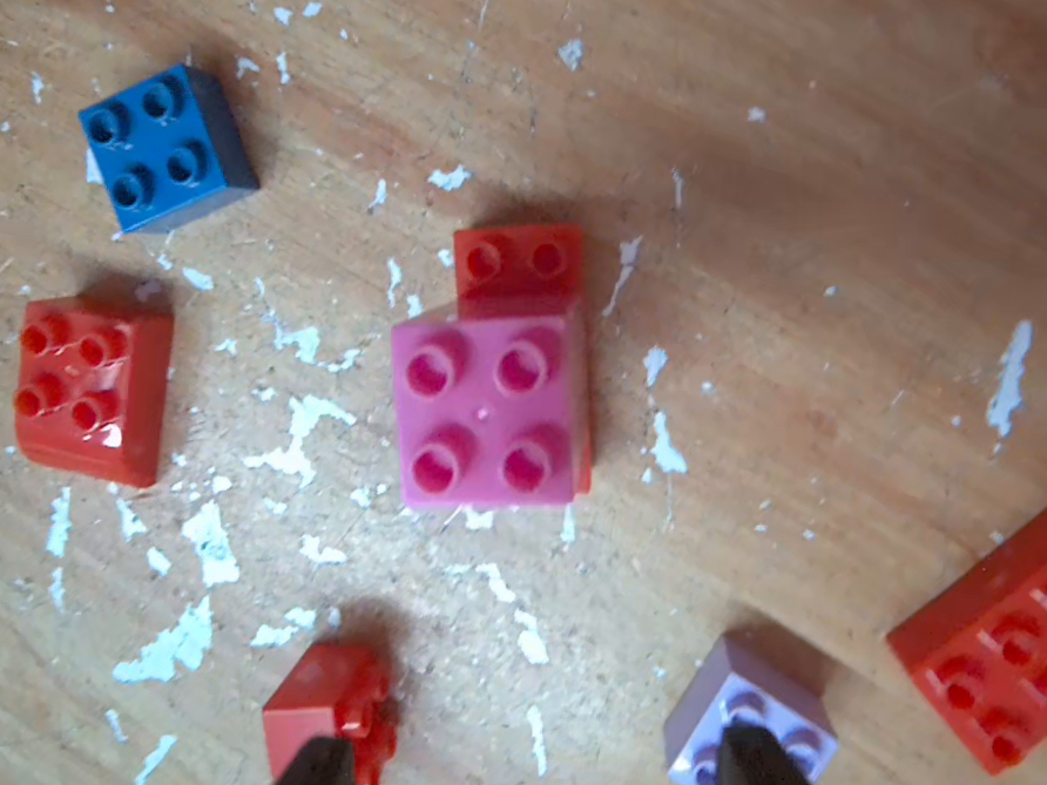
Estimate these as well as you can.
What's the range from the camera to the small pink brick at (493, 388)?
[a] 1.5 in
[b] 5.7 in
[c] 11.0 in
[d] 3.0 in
[b] 5.7 in

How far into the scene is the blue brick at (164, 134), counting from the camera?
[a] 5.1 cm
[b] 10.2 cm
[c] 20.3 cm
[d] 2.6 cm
[c] 20.3 cm

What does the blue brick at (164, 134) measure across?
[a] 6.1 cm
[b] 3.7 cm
[b] 3.7 cm

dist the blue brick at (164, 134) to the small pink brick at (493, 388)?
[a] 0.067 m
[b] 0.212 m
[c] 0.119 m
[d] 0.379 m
[c] 0.119 m

